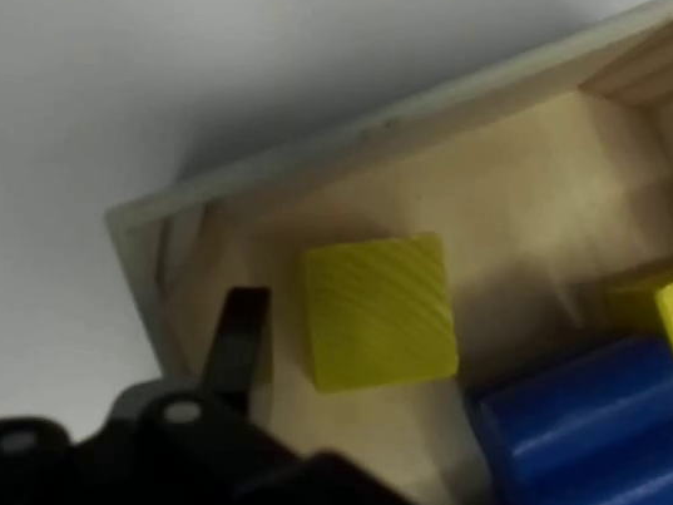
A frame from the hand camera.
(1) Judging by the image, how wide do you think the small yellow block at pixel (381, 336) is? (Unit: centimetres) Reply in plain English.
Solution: The width across the small yellow block at pixel (381, 336) works out to 3.0 cm.
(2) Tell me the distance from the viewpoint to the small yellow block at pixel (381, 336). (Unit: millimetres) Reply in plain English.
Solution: From the lens, the small yellow block at pixel (381, 336) is about 192 mm away.
